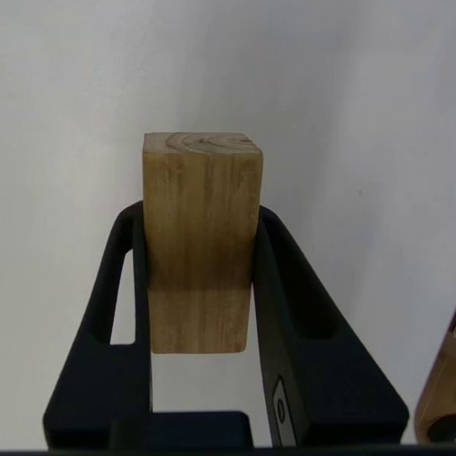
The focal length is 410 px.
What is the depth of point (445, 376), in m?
1.09
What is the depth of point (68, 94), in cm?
16.8
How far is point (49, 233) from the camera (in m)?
0.19
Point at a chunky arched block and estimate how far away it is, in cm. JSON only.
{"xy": [200, 240], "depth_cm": 10.7}
